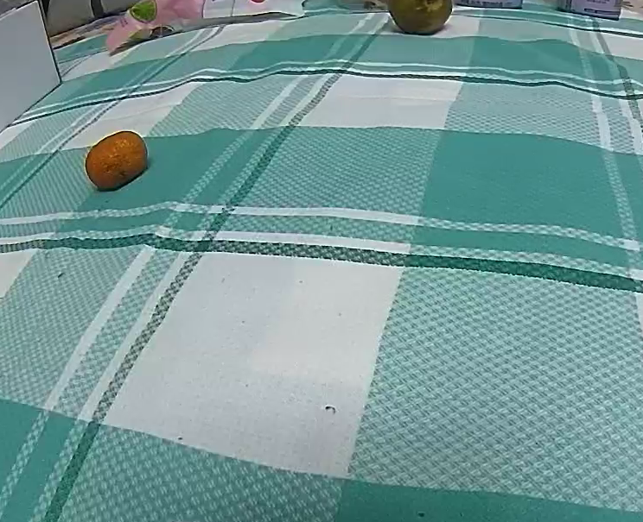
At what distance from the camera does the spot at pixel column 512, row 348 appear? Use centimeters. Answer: 13.5 centimeters.
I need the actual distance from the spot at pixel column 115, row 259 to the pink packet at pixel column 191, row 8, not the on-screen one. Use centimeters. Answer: Somewhere around 40.5 centimeters.
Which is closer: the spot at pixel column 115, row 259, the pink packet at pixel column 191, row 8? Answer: The spot at pixel column 115, row 259 is nearer the lens.
